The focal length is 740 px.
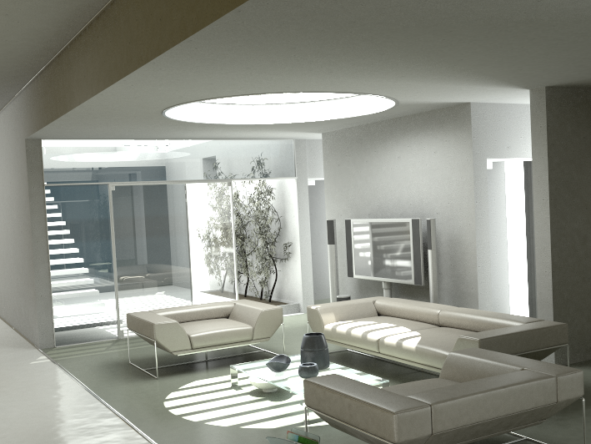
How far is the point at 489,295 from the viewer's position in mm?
8042

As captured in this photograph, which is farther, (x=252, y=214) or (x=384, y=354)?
(x=252, y=214)

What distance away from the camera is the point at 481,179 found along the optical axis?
7.99 m

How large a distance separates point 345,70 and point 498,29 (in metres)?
1.45

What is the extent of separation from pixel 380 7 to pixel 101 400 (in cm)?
459

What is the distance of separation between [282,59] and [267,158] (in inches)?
239

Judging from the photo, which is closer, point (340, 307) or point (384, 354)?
point (384, 354)

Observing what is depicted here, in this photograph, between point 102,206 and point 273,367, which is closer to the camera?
point 273,367

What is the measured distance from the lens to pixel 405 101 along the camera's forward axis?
761 centimetres

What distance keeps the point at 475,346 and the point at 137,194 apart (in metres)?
5.85

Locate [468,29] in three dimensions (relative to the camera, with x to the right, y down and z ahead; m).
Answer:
(1.04, -1.16, 4.45)

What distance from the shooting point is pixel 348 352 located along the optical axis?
8.31 m

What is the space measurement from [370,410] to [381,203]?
220 inches

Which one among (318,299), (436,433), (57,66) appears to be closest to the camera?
(436,433)

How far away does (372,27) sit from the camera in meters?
4.31

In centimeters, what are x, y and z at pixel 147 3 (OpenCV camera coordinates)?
(-98, -144, 497)

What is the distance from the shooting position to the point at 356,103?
28.4ft

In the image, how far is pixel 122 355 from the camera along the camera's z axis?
8.86m

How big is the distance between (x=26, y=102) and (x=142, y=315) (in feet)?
10.7

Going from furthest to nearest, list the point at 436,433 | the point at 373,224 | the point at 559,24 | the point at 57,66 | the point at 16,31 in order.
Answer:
1. the point at 373,224
2. the point at 57,66
3. the point at 16,31
4. the point at 559,24
5. the point at 436,433

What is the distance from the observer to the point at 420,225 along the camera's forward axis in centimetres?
843

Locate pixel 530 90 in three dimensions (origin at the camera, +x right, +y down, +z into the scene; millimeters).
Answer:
(2289, -1278, 7156)

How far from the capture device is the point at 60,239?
9.75 meters
